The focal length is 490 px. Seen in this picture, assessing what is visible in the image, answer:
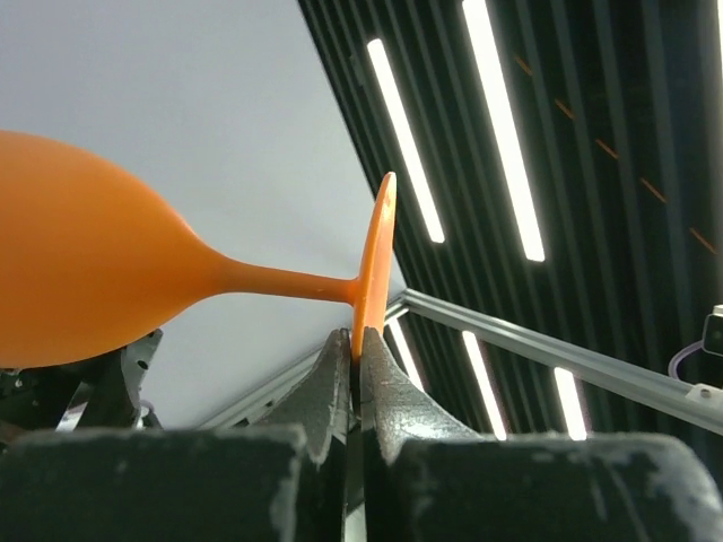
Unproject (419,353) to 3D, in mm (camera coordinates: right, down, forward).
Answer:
(472, 673, 3957)

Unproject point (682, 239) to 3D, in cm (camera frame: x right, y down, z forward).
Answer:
(107.6, -10.4, 161.4)

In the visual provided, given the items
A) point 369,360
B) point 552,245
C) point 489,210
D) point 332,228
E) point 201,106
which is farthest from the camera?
point 489,210

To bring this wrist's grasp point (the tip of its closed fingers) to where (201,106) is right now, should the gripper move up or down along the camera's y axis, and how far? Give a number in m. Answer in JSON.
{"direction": "up", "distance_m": 0.286}

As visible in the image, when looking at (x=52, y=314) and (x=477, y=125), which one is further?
(x=477, y=125)

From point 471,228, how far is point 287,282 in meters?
2.54

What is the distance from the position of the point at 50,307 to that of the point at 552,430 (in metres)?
3.24

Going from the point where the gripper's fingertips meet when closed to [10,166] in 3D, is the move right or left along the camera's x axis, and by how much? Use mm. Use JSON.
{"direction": "left", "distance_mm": 93}

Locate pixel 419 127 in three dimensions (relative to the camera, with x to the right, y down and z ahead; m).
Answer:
(0.304, -0.754, 2.552)

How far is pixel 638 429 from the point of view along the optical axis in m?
2.32

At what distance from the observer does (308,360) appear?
955mm

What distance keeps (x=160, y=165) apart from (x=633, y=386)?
0.74 meters

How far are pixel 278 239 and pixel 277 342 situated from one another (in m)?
0.20

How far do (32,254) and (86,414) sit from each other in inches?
6.84

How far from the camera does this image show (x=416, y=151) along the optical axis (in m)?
2.67

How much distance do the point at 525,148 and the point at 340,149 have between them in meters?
1.39

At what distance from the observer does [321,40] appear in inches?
112.92

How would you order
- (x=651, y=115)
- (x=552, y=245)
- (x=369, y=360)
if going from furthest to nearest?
(x=552, y=245)
(x=651, y=115)
(x=369, y=360)

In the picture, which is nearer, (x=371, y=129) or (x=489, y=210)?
(x=489, y=210)

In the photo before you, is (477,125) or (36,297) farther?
(477,125)

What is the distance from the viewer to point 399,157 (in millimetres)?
2796

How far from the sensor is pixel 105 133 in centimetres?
73.4

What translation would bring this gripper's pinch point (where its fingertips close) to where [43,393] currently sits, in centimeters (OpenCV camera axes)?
(-18.5, 5.3, 13.5)

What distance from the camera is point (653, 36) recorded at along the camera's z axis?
1.40 m

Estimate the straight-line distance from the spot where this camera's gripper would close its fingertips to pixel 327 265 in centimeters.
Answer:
80.6

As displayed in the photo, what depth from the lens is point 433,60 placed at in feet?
7.36

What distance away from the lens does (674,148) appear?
1506mm
